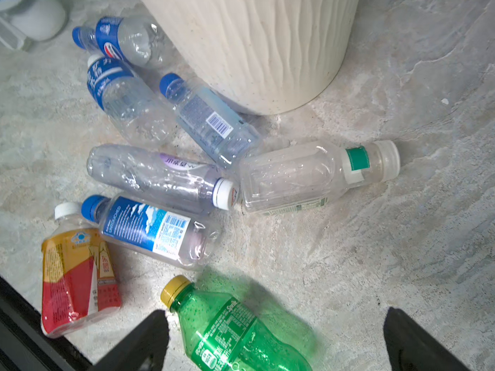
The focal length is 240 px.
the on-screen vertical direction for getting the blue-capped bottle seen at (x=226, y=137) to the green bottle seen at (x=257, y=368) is down
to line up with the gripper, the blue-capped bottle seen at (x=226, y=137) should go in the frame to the right.
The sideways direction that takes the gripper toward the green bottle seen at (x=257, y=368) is left.
